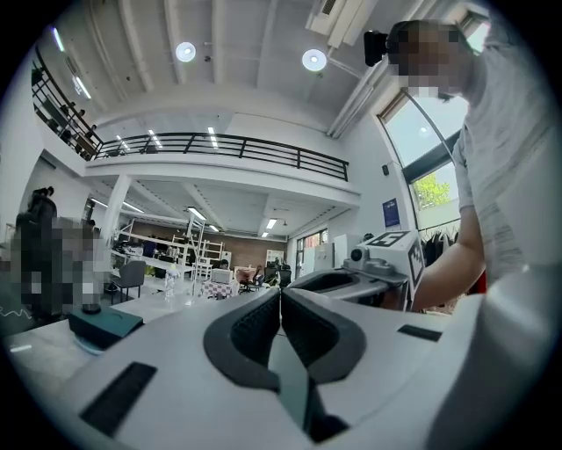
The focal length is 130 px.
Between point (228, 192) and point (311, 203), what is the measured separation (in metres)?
2.235

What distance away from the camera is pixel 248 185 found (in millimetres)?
2347

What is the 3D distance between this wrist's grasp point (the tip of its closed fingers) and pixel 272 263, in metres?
5.693

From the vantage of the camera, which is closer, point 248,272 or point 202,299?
point 202,299

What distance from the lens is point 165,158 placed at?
78.86 inches

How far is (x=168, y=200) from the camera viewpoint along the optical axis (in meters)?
3.986

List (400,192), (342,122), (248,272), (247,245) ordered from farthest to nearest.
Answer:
(247,245) → (248,272) → (342,122) → (400,192)

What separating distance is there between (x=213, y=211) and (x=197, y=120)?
403.8cm

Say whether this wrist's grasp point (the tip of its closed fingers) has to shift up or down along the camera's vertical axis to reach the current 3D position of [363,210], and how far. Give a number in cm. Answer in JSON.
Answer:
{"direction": "up", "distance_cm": 33.5}

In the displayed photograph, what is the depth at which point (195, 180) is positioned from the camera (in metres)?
2.235

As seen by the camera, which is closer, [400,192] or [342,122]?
[400,192]

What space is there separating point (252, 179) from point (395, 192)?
102.30 inches

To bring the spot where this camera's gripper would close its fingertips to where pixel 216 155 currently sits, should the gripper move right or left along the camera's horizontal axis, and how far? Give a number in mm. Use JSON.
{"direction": "left", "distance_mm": 1394}

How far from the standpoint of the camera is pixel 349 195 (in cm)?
276.2

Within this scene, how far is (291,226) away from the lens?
5672mm

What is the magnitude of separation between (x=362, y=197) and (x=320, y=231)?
246.5 cm

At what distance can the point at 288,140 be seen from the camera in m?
3.214

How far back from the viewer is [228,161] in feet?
7.427

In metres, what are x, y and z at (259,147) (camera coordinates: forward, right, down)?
(2.800, -0.460, -1.757)

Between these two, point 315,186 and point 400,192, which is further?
point 315,186

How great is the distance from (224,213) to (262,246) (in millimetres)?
2383

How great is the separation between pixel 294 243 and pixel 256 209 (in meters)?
2.816

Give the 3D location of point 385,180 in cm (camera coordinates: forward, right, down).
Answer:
(208.0, 203.9, -82.0)

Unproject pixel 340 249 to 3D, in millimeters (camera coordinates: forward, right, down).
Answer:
(2703, 1319, 562)

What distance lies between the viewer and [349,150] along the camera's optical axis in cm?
322.8

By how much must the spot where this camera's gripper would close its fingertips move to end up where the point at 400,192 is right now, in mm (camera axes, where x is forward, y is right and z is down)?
(1651, 2053, -570)

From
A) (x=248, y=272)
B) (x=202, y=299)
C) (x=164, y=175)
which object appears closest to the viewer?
(x=202, y=299)
